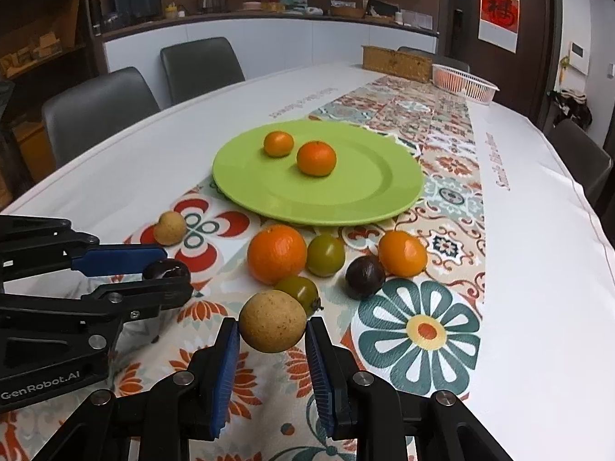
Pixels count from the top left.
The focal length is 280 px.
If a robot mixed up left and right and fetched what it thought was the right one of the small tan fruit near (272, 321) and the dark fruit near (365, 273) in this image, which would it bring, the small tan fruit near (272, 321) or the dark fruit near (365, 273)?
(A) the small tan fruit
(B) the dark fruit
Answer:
(A)
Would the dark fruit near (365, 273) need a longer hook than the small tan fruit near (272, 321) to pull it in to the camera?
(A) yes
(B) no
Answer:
(A)
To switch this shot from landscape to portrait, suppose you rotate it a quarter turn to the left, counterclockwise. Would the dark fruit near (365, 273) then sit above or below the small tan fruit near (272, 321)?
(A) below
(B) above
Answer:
(B)
